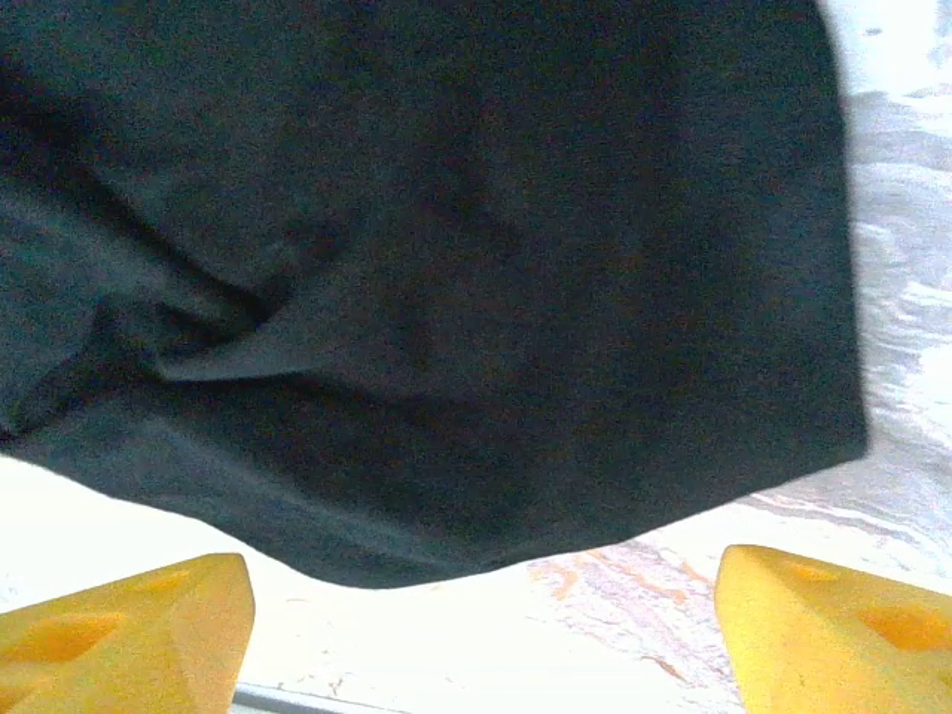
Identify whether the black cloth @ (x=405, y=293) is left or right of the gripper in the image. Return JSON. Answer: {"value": "left"}
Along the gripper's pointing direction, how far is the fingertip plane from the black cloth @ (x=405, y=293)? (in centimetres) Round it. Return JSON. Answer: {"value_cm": 8}
